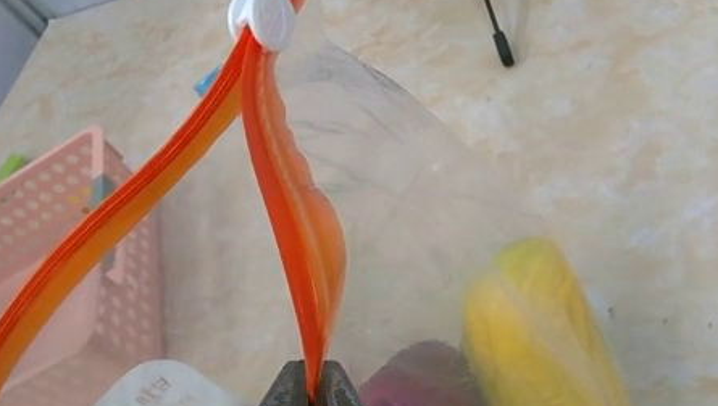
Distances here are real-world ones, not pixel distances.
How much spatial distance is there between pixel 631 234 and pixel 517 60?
164 mm

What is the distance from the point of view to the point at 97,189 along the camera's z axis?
0.490m

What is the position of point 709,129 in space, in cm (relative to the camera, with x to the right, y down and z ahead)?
(19.0, -3.9, 39.0)

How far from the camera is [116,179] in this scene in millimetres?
519

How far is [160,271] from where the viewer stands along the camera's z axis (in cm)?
53.1

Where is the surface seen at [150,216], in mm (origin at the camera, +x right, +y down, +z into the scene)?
(-168, 12, 559)

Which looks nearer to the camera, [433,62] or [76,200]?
[433,62]

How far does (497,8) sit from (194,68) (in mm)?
302

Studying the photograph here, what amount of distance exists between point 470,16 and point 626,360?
296 millimetres

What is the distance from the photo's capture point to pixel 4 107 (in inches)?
33.16

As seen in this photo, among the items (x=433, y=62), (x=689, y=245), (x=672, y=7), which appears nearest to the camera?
(x=689, y=245)

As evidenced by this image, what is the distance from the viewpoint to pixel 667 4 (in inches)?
17.97

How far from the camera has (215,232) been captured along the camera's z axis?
529mm

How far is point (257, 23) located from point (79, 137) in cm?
41.1

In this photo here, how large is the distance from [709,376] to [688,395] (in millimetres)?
13

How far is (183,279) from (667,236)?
1.082ft

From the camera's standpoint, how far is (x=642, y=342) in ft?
1.111

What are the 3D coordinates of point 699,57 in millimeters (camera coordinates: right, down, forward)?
(197, -84, 422)

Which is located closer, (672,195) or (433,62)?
(672,195)

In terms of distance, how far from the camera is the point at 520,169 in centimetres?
43.3

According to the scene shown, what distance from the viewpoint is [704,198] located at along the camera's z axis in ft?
1.207

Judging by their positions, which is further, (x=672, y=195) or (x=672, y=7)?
(x=672, y=7)

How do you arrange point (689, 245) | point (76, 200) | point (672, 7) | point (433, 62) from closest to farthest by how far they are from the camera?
point (689, 245) < point (672, 7) < point (433, 62) < point (76, 200)
